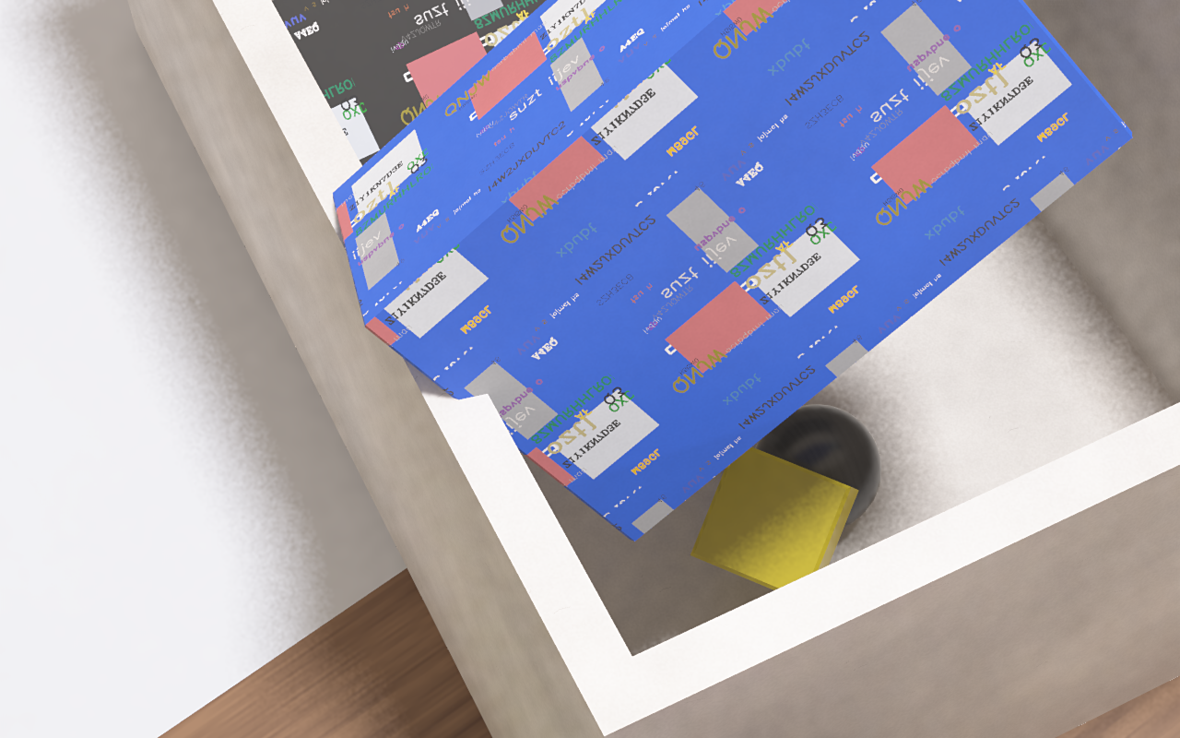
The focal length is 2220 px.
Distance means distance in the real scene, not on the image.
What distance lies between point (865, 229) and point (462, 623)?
0.176m

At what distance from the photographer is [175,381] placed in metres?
0.730

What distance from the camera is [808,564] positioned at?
2.061ft

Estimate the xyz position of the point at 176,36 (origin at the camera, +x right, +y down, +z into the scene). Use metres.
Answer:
(-0.130, -0.105, 0.699)

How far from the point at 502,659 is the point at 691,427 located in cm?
8.4

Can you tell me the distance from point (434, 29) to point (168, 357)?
6.90 inches

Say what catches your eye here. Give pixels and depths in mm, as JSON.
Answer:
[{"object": "box", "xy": [703, 215], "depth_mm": 513}]

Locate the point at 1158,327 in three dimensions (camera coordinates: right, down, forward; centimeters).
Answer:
(18.1, -1.3, 70.9)

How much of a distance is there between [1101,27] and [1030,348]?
0.115 m

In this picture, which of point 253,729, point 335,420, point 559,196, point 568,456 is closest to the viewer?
point 559,196

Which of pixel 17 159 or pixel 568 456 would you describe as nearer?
pixel 568 456

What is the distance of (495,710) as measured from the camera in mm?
634

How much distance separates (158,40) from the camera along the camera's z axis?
752mm

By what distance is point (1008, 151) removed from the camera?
52.2 centimetres

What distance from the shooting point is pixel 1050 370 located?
0.725 metres

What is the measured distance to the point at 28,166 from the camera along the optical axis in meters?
0.775

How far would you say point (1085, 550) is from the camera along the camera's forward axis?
1.756ft

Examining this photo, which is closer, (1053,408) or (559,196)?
(559,196)
